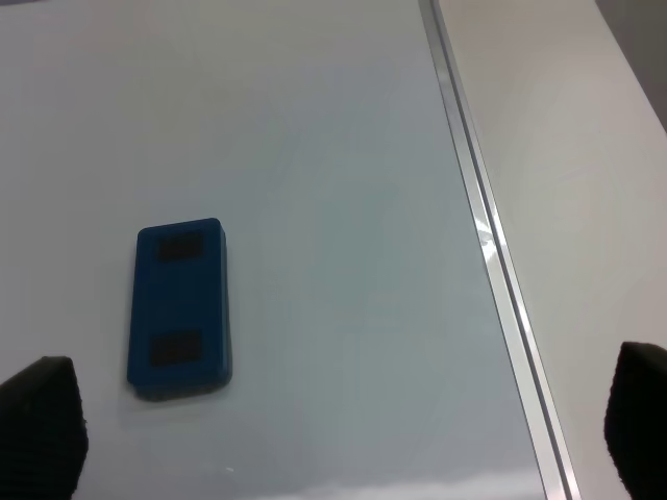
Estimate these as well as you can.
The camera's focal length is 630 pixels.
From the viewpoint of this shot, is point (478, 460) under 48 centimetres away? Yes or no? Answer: Yes.
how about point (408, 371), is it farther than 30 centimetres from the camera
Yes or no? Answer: Yes.
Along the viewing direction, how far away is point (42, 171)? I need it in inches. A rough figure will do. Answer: Somewhere near 19 inches.
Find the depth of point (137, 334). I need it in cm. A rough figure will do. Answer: Depth: 37 centimetres.
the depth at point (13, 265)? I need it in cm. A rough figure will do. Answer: Point (13, 265) sits about 43 centimetres away.
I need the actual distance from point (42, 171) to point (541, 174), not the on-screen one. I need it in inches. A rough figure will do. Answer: It's about 15 inches.
